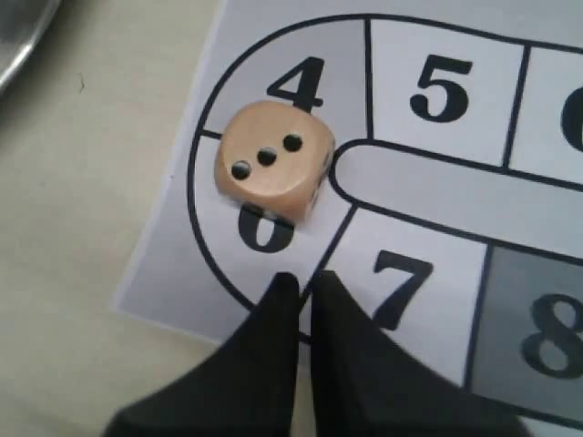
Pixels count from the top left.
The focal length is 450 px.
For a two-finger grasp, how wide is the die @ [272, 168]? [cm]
Approximately 3.1 cm.
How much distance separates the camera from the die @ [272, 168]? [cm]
It's about 12.3 cm away.
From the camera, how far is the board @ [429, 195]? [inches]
It's 5.7 in away.
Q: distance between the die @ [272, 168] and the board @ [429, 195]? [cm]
About 5.5 cm apart.
